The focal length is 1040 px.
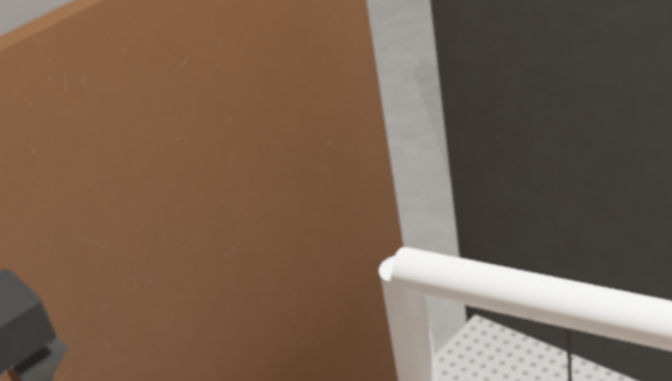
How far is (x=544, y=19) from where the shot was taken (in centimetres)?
73.9

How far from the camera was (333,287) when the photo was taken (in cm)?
95.2

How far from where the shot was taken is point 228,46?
778 millimetres

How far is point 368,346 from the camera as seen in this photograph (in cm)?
102.2

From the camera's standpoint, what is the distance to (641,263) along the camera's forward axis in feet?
2.603

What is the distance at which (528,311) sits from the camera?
42.9 centimetres
